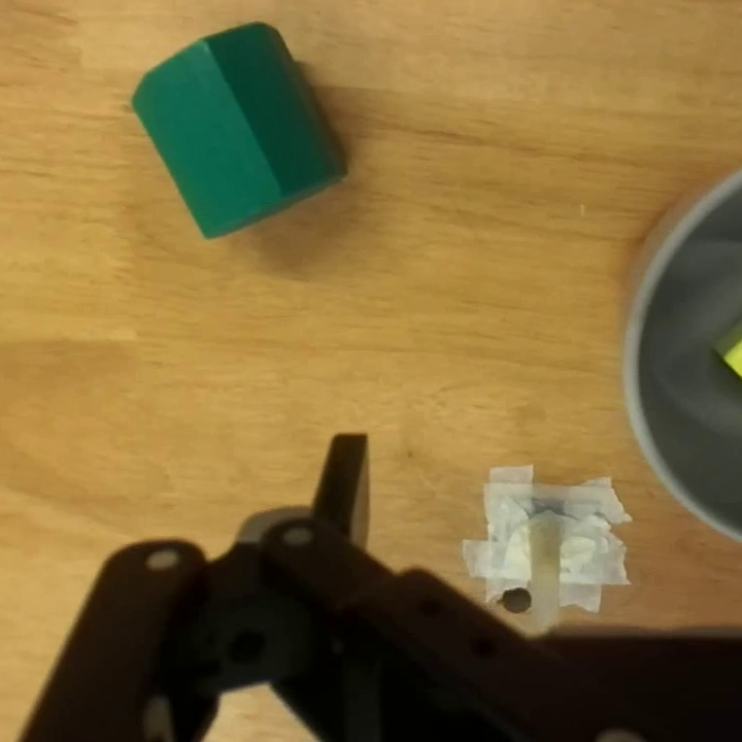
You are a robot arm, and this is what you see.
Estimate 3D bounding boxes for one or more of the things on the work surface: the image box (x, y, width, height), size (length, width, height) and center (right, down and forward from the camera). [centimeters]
- green block: [132, 23, 214, 214]; [3.9, 3.6, 3.9]; [-2.8, -5.8, 19.1] cm

